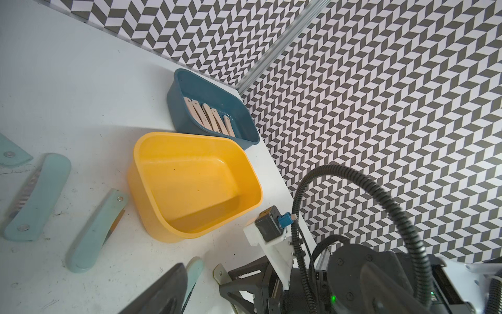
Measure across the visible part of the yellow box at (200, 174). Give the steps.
Actual size ≈ 24.7 cm
Edges: (134, 200), (247, 156)
Apparent size = √((247 - 134)² + (200 - 156)²) = 121 px
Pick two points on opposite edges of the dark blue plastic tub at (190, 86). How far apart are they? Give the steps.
Actual size ≈ 26.3 cm
Edges: (167, 96), (254, 124)
Apparent size = √((254 - 167)² + (124 - 96)²) = 91 px
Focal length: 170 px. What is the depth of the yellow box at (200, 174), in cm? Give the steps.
Depth = focal length · actual size / apparent size = 170 · 24.7 / 121 = 34.7 cm
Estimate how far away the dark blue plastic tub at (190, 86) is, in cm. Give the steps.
Depth = focal length · actual size / apparent size = 170 · 26.3 / 91 = 49.1 cm
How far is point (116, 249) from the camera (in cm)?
22.3
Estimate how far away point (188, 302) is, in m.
0.26
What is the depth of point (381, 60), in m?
0.58
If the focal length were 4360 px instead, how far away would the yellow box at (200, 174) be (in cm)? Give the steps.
Depth = focal length · actual size / apparent size = 4360 · 24.7 / 121 = 890.0 cm
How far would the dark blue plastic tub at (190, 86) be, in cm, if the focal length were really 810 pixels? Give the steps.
Depth = focal length · actual size / apparent size = 810 · 26.3 / 91 = 234.1 cm
